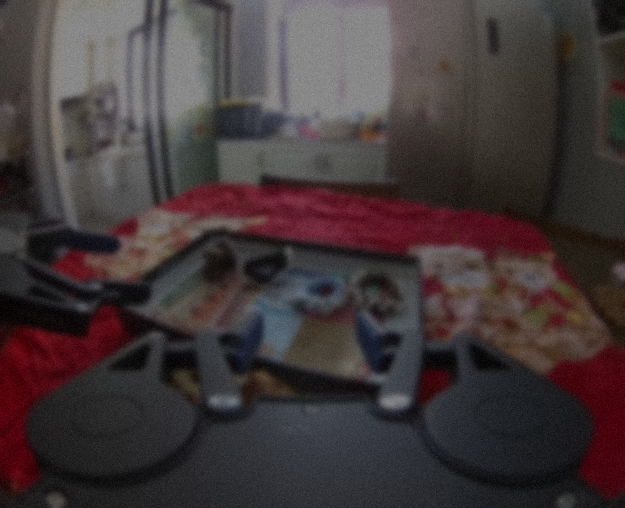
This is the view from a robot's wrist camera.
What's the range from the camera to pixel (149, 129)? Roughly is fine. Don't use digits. one hundred sixty-three centimetres
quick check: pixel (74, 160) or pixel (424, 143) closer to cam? pixel (424, 143)
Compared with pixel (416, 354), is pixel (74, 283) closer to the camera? no
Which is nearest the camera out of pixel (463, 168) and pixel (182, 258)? pixel (182, 258)
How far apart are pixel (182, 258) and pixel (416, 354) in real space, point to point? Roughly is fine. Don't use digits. thirty-seven centimetres
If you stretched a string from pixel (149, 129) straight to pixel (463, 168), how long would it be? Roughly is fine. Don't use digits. one hundred ninety-two centimetres
